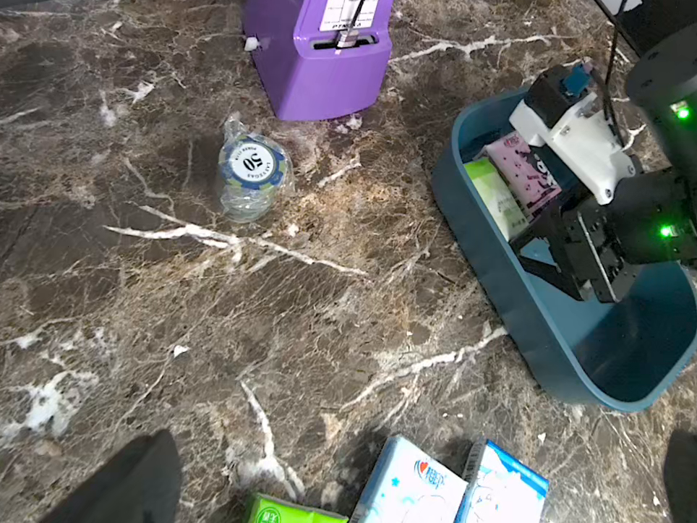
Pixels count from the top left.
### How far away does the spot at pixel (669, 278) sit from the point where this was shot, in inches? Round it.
15 inches

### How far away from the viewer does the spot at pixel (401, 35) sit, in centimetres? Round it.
47 centimetres

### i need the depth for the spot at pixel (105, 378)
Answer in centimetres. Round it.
31 centimetres

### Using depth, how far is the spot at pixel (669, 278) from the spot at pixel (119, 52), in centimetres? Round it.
47 centimetres

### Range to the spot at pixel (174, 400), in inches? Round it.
12 inches

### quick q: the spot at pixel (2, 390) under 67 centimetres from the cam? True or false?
true

